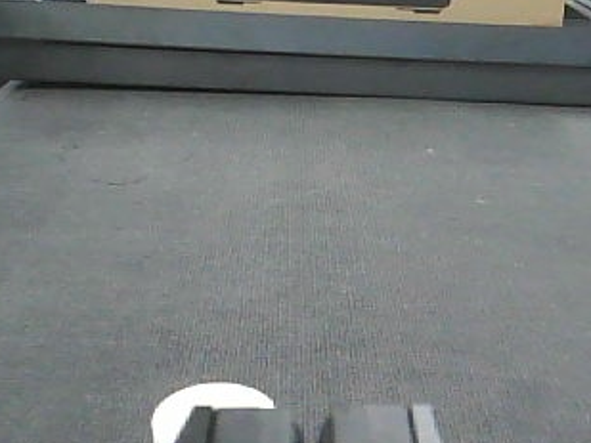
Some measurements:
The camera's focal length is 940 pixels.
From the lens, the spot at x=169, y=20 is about 89.2 centimeters away.
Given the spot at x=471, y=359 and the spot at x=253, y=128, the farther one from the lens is the spot at x=253, y=128.
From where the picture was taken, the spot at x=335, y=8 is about 93.0 centimeters away.
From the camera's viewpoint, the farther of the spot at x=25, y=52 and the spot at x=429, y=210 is the spot at x=25, y=52.
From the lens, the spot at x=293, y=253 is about 56.1 centimeters away.
